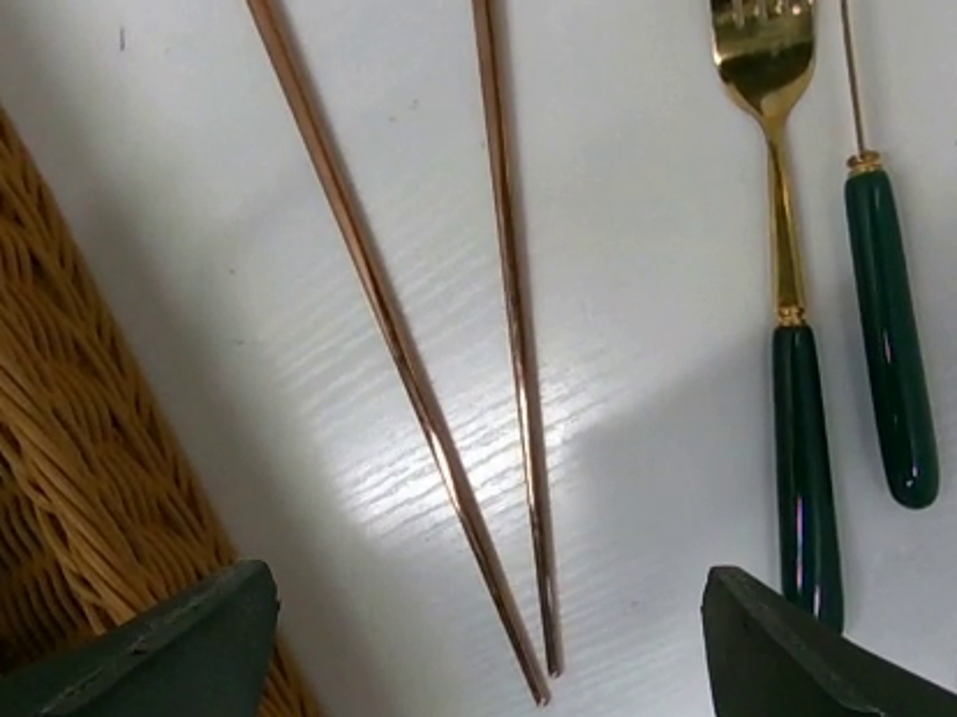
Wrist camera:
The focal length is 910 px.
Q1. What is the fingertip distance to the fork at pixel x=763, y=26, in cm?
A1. 16.1 centimeters

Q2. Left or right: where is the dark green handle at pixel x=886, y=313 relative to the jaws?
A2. right

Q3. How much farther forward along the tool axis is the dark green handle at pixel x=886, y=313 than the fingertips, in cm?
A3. 8.7 centimeters

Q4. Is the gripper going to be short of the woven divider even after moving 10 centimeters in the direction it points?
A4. no

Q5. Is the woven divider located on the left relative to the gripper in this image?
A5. yes

